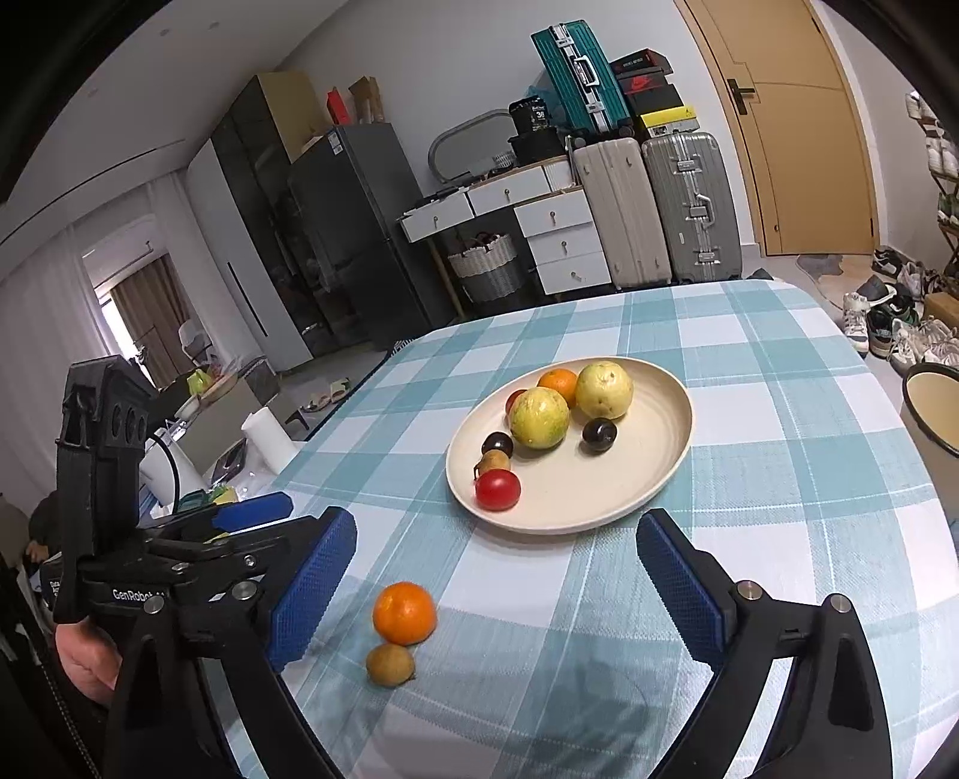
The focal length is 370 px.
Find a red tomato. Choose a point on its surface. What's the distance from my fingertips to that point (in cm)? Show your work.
Where the fingertips would meet: at (499, 516), depth ~ 12.9 cm
Red tomato: at (497, 488), depth ~ 24.8 cm
Forward = object depth - fingertip depth = 24.8 - 12.9 = 11.9 cm
Right of the fingertips ~ 0.0 cm
Down from the fingertips ~ 1.3 cm
Distance = sqrt(forward**2 + right**2 + down**2) = sqrt(11.9**2 + 0.0**2 + 1.3**2) = 12.0 cm
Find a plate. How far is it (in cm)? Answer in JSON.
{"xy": [574, 488], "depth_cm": 25.4}
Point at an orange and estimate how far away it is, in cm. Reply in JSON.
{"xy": [404, 612], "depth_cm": 18.5}
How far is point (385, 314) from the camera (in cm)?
216.0
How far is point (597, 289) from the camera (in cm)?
167.5
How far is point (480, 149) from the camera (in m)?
1.71
